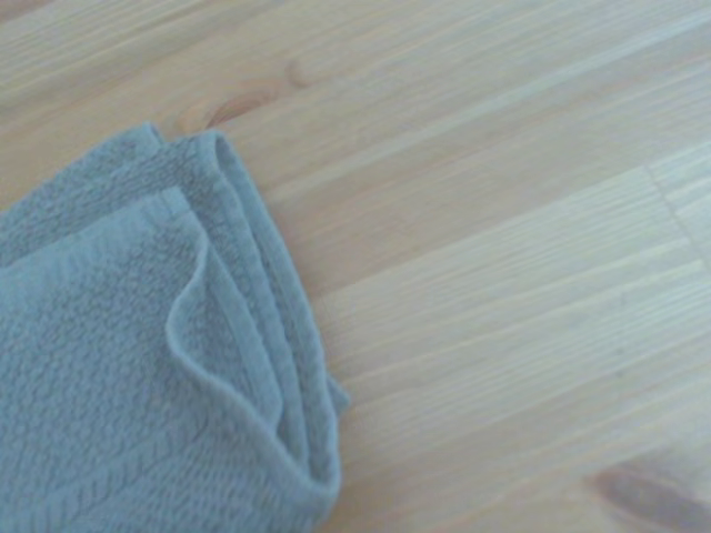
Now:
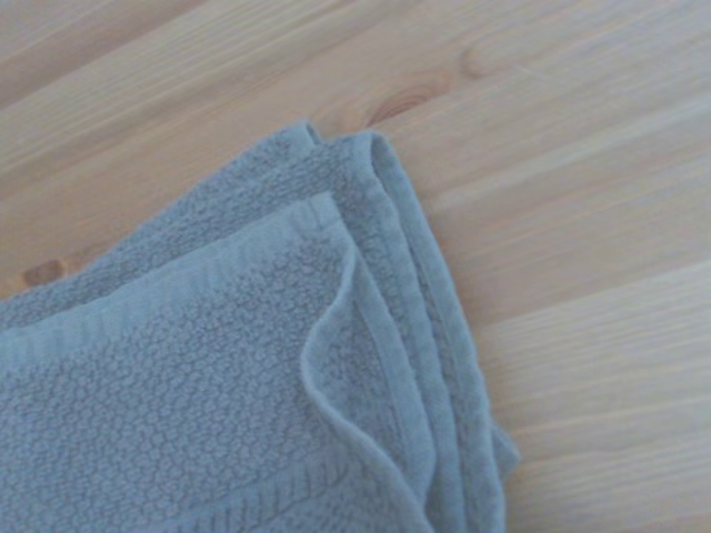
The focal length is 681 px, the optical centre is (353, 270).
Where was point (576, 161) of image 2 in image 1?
[385, 157]
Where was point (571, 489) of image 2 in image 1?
[391, 421]
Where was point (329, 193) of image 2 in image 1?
[178, 188]
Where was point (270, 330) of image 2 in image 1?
[128, 314]
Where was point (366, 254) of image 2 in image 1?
[214, 240]
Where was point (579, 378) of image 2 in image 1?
[394, 332]
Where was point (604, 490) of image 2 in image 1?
[416, 418]
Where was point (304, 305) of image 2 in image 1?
[161, 289]
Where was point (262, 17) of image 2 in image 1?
[99, 24]
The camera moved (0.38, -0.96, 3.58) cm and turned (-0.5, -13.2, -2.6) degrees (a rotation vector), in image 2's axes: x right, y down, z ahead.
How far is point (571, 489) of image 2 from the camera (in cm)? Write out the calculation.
Same point in image 1: (391, 421)
Lens distortion: small
With the camera's turn undone = (391, 421) rotated by (0.5, 13.2, 2.6) degrees = (546, 426)
Parallax in y = 426 - 489 = -63 px
Pixels from centre = 426 - 270 = 156 px
Depth = (focal length × move down - pixels from centre × move ahead) / parallax = (681 × (-0.96) - 156 × 3.58) / (-63) = (-653.76 - 558.48) / (-63) = -1212.24 / (-63) = 19.2 cm
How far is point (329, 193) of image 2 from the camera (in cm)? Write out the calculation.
Same point in image 1: (178, 188)
Lens distortion: small
With the camera's turn undone = (178, 188) rotated by (0.5, 13.2, 2.6) degrees = (342, 180)
Parallax in x = 342 - 329 = 13 px
Pixels from centre = 342 - 353 = -11 px
Depth = (focal length × move right - pixels from centre × move ahead) / parallax = (681 × 0.38 - (-11) × 3.58) / 13 = (258.78 - (-39.38)) / 13 = 298.16 / 13 = 22.9 cm
